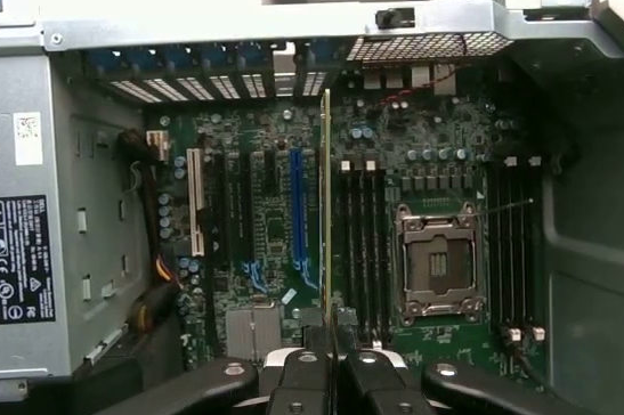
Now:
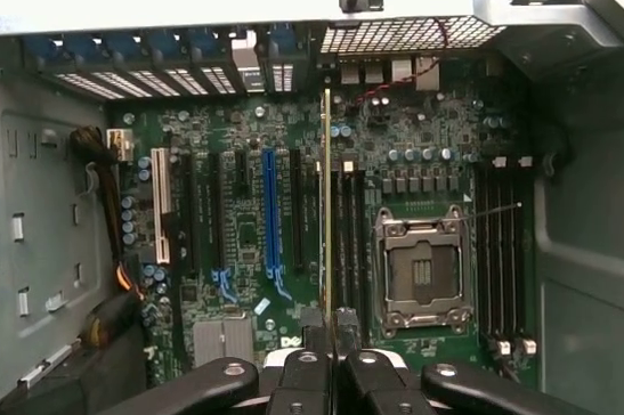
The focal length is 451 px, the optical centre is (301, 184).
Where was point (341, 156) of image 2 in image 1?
[364, 156]
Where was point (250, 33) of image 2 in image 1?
[289, 44]
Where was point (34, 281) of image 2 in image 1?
[93, 269]
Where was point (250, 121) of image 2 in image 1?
[278, 123]
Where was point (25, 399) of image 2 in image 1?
[91, 374]
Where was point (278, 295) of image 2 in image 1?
[305, 286]
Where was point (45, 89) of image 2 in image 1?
[99, 95]
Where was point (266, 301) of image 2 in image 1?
[293, 291]
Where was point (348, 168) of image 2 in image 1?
[370, 167]
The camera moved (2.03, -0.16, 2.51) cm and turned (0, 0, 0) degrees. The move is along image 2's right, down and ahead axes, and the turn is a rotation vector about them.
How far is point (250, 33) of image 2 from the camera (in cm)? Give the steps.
Match in image 1: (289, 44)
Lens distortion: small
With the camera's turn undone = (289, 44) rotated by (0, 0, 0) degrees = (289, 44)
Disparity in x = 289 - 250 = 39 px
Pixels from centre = 289 - 301 = -12 px
Depth = (focal length × move right - pixels from centre × move ahead) / disparity = (451 × 2.03 - (-12) × 2.51) / 39 = (915.53 - (-30.12)) / 39 = 945.65 / 39 = 24.2 cm
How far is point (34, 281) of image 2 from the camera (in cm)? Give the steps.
Match in image 1: (93, 269)
Lens distortion: small
With the camera's turn undone = (93, 269) rotated by (0, 0, 0) degrees = (93, 269)
Disparity in x = 93 - 34 = 59 px
Pixels from centre = 93 - 301 = -208 px
Depth = (focal length × move right - pixels from centre × move ahead) / disparity = (451 × 2.03 - (-208) × 2.51) / 59 = (915.53 - (-522.08)) / 59 = 1437.61 / 59 = 24.4 cm
